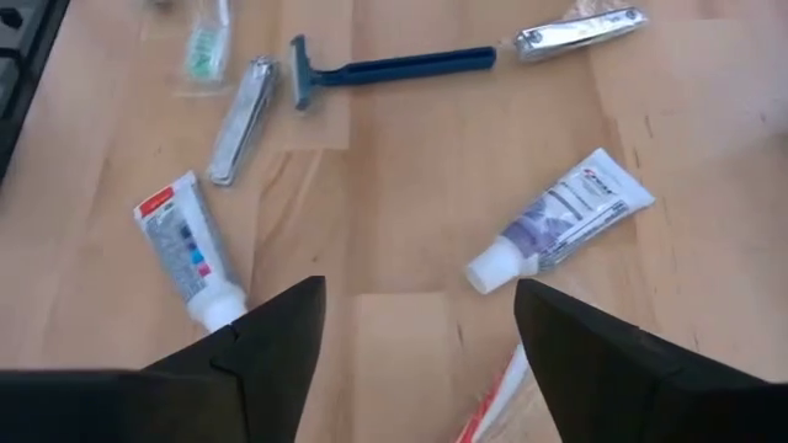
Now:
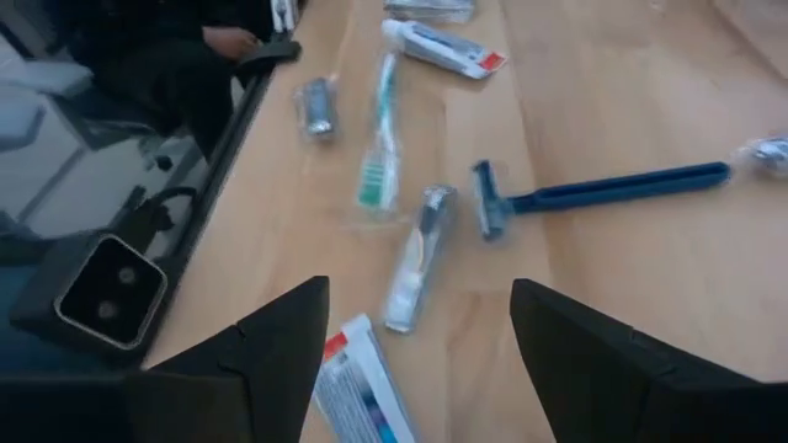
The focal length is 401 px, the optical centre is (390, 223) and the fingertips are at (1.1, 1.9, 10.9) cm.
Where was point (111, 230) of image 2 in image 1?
out of view
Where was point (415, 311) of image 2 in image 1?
[234, 168]
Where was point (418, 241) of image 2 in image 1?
[239, 109]
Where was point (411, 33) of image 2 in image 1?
out of view
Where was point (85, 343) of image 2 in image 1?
out of view
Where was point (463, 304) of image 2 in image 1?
[276, 161]
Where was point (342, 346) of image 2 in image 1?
[170, 197]
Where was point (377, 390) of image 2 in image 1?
[194, 229]
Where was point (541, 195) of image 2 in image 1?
[348, 70]
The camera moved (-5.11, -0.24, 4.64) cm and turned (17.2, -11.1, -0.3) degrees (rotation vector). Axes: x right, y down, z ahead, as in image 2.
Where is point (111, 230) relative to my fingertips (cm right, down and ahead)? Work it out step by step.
Match in image 1: out of view, so can't triangulate
Estimated depth ≈ 18.9 cm
Right of the camera ≈ -13.3 cm
Down from the camera ≈ 0.3 cm
Offset = (right, down, depth) − fingertips = (-13.3, 0.3, 18.9) − (1.1, 1.9, 10.9) = (-14.4, -1.6, 8.0) cm
Would closing now pinch that exact spot? no
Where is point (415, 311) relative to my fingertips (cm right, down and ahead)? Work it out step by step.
Match in image 1: (234, 168)
Lens distortion: small
With the camera's turn undone = (234, 168) rotated by (-17.2, 11.1, 0.3) degrees = (318, 289)
Parallax in x = 318 − 415 = -97 px
Pixels from centre = 318 − 390 = -72 px
Depth = (focal length × move right − pixels from centre × move ahead) / parallax = (401 × (-5.11) − (-72) × 4.64) / (-97) = (-2049.11 − (-334.08)) / (-97) = -1715.03 / (-97) = 17.7 cm
Right of the camera = (x − centre x) × depth / focal length = (415 − 390) × 17.7 / 401 = 1.1 cm
Down from the camera = (y − centre y) × depth / focal length = (311 − 223) × 17.7 / 401 = 3.9 cm
Offset = (right, down, depth) − fingertips = (1.1, 3.9, 17.7) − (1.1, 1.9, 10.9) = (0.0, 2.0, 6.8) cm
Would closing now pinch that exact spot? no
